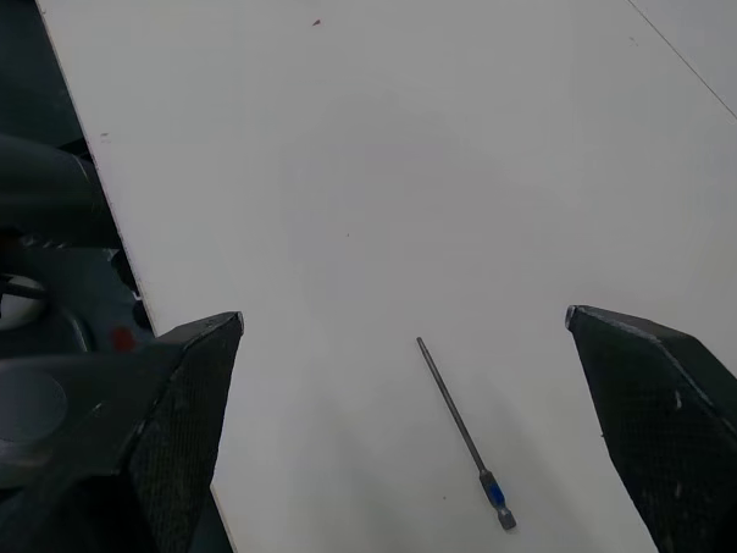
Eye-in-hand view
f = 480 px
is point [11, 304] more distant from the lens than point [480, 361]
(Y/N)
Y
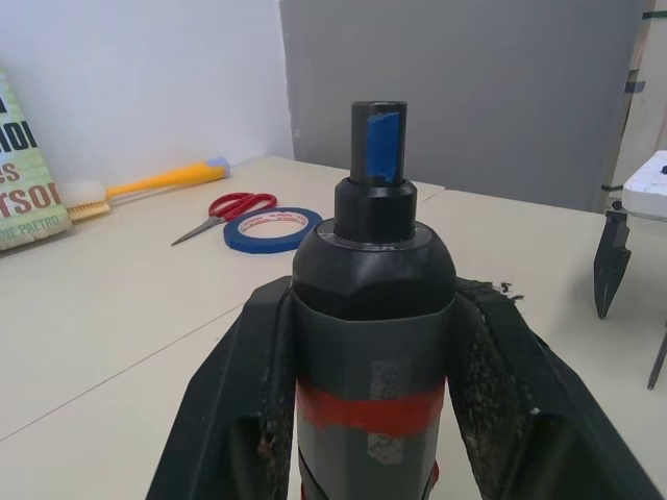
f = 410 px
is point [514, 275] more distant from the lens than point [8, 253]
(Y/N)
N
